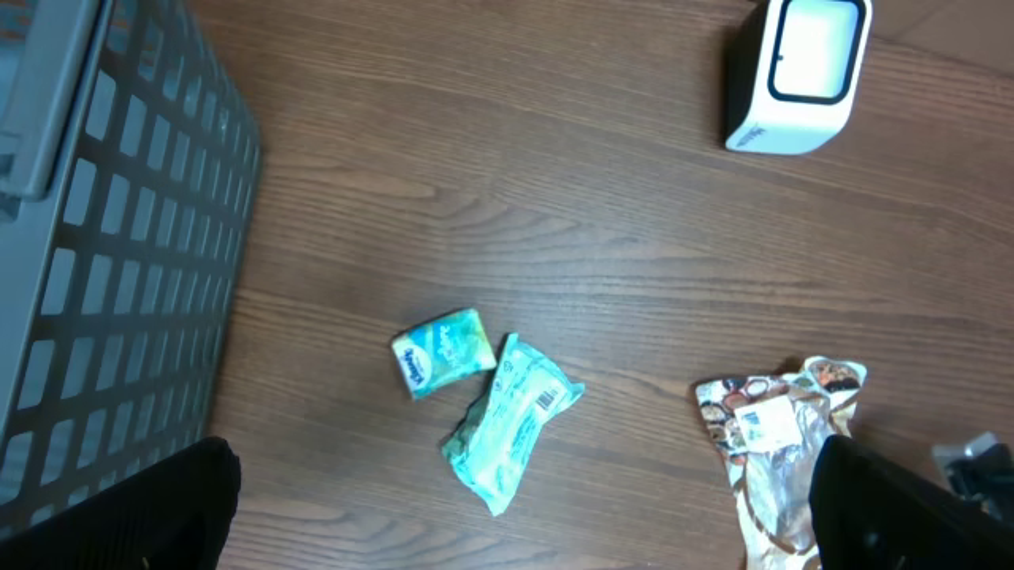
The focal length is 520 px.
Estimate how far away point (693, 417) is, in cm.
46.4
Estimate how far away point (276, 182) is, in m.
0.439
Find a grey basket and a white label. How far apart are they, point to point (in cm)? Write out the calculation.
Grey basket: pixel (129, 179), depth ≈ 24.7 cm
White label: pixel (766, 418), depth ≈ 44.5 cm
Gap in the image plane ≈ 44.0 cm
Depth gap = 44.5 − 24.7 = 19.8 cm
Straight-line distance = √(gap in the image plane² + depth gap²) = √(44.0² + 19.8²) = 48.2 cm
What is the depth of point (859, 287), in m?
0.487
